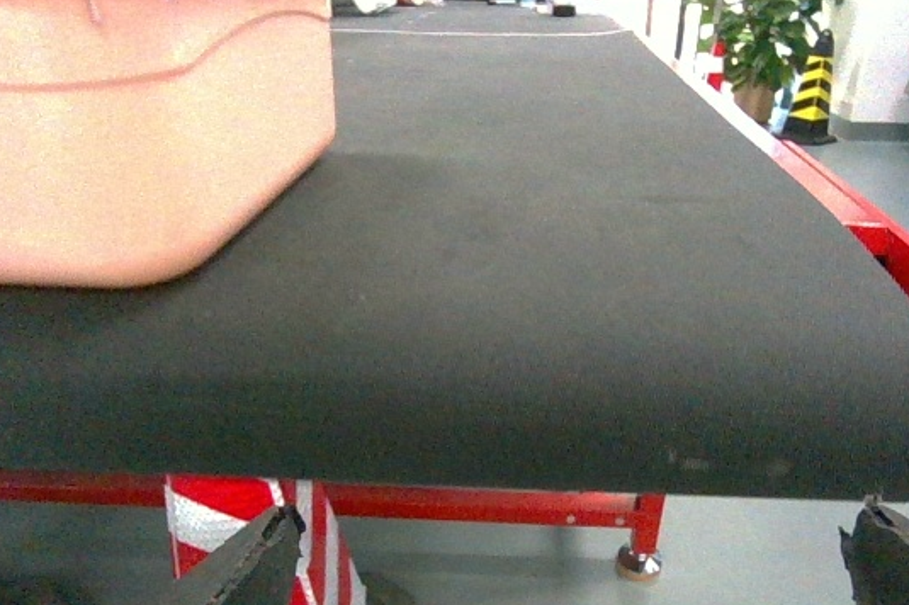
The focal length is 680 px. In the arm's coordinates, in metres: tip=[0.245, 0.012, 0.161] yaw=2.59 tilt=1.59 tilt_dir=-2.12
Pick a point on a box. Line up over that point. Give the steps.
Box: pixel (143, 94)
Going straight down, the gripper lands: below the picture
Offset right in the picture ≈ -0.163 m
Offset up in the picture ≈ 0.219 m
Picture right, in the arm's axes = (cos(yaw), sin(yaw)) = (cos(2.59), sin(2.59)) = (-0.852, 0.524)
Picture up, in the arm's axes = (-sin(yaw), cos(yaw)) = (-0.524, -0.852)
Move = offset right × picture right + offset up × picture up = -0.163 × (-0.852, 0.524) + 0.219 × (-0.524, -0.852) = (0.024, -0.272) m
Target = tip + move = (0.245, 0.012) + (0.024, -0.272) = (0.269, -0.260) m
Length of the move = √(0.024² + (-0.272)²) = 0.273 m
Lined up before moving (within 0.02 m)? 0.273 ≥ 0.02, so no
